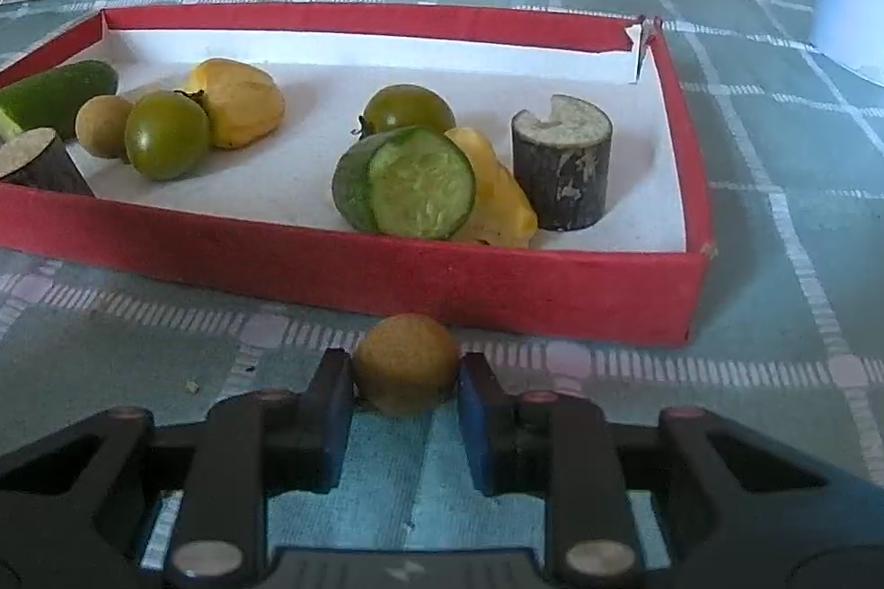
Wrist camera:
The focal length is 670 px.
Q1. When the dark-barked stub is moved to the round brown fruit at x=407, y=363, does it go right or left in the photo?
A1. left

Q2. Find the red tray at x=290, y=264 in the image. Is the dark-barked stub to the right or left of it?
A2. right

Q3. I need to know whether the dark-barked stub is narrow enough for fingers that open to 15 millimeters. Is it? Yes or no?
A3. no

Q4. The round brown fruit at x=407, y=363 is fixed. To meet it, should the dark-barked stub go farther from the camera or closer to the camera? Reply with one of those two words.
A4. closer

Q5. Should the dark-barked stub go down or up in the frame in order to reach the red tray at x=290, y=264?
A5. down

